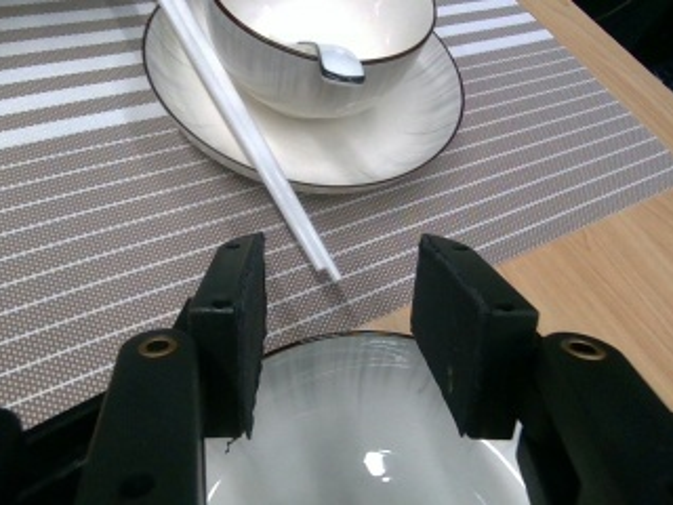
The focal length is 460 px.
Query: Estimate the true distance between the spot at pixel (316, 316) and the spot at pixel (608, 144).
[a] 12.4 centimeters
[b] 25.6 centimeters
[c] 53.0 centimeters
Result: [b] 25.6 centimeters
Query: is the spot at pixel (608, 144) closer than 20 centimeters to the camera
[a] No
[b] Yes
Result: [a] No
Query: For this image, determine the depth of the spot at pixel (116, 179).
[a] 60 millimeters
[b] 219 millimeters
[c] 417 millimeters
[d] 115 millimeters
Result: [b] 219 millimeters
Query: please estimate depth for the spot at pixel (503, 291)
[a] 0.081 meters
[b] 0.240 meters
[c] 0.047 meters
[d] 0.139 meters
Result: [a] 0.081 meters
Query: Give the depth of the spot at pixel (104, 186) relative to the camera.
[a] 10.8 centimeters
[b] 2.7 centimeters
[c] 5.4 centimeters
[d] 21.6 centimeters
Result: [d] 21.6 centimeters
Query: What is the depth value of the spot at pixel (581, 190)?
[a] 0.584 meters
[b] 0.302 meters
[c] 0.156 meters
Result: [b] 0.302 meters
